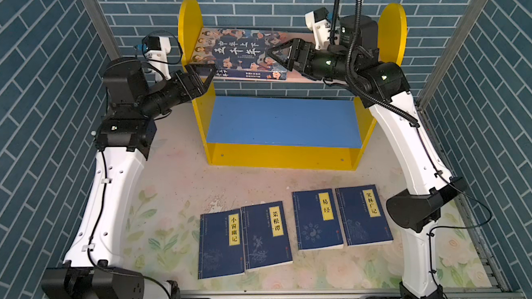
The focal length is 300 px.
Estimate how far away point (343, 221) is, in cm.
91.3
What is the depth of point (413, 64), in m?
1.141
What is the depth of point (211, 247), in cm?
85.5
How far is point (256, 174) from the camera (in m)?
1.027
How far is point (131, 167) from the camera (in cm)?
47.7
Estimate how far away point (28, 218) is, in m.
0.701
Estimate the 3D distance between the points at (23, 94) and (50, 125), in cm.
11.8
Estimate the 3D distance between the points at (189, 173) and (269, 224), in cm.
33.7
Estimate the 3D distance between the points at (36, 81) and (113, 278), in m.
0.590
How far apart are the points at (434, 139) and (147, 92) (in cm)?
110.4
